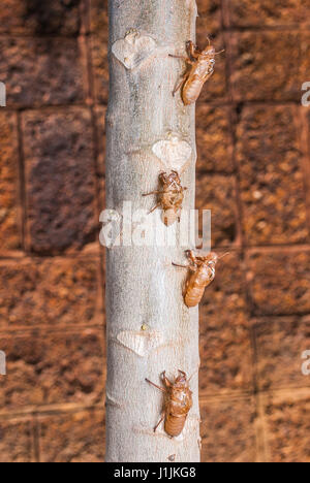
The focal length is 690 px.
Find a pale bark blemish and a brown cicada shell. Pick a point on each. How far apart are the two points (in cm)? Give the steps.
Pale bark blemish: pixel (141, 341), depth ≈ 30.1 cm
Brown cicada shell: pixel (175, 404), depth ≈ 29.7 cm
Difference in the image plane ≈ 3.0 cm
Depth difference = 30.1 − 29.7 = 0.4 cm
Straight-line distance = √(difference in the image plane² + depth difference²) = √(3.0² + 0.4²) = 3.0 cm
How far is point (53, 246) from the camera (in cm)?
45.0
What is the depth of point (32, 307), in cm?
44.8
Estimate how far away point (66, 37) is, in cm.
44.5
